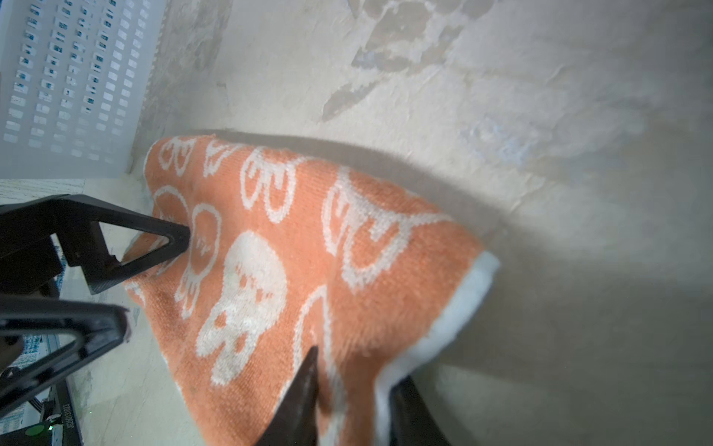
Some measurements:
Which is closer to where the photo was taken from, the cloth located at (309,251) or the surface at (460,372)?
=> the surface at (460,372)
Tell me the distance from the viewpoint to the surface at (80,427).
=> ~30.3 cm
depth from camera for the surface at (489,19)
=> ~9.2 cm
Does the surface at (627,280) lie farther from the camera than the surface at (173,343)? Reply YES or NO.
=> NO
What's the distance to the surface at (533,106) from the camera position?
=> ~8.1 cm
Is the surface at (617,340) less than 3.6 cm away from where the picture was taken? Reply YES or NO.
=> NO
